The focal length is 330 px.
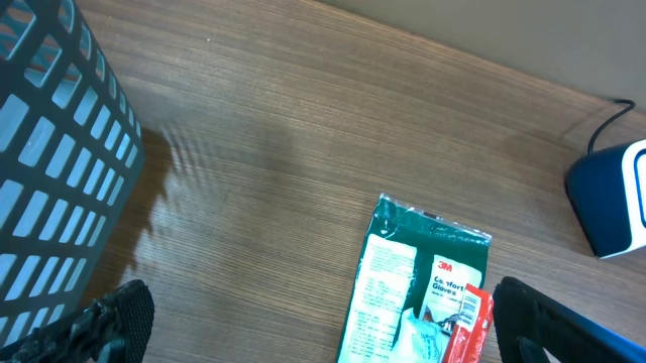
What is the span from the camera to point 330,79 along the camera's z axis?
40.6 centimetres

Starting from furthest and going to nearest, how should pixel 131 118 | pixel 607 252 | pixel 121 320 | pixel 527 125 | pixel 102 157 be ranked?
pixel 527 125, pixel 607 252, pixel 131 118, pixel 102 157, pixel 121 320

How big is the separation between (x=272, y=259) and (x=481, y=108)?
325mm

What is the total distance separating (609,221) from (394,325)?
0.867ft

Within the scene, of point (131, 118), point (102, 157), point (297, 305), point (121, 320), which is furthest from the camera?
point (297, 305)

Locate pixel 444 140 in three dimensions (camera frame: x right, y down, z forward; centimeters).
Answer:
(14.9, -5.1, 40.2)

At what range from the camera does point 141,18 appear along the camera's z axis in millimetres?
394

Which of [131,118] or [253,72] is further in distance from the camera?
[253,72]

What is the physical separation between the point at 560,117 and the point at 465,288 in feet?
0.922

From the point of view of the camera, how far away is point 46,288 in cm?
22.3

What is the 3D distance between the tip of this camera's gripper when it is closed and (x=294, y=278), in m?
0.246

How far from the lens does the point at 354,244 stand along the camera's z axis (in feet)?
1.148

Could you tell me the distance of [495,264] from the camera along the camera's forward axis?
365 millimetres

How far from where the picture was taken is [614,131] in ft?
1.454

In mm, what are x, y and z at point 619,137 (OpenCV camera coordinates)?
(403, -61, 441)

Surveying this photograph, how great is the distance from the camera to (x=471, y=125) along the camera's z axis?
0.414 metres

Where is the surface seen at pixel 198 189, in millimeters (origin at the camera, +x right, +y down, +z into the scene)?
(-132, 7, 345)

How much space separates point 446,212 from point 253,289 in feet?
0.749

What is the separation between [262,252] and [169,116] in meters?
0.185

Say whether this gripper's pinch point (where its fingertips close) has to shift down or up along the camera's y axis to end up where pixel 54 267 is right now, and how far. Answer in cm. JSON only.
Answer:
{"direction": "down", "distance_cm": 2.5}

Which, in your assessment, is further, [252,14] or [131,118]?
[252,14]

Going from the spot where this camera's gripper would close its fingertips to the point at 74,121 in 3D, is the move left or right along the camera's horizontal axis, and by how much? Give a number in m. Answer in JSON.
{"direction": "left", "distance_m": 0.155}

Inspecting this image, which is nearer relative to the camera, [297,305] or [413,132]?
[297,305]

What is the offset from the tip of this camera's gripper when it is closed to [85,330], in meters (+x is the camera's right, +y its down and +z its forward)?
(-0.049, -0.003, -0.027)

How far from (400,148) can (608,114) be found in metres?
0.315

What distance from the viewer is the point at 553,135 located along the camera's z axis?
42.8 cm

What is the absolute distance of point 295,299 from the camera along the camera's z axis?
0.326 metres
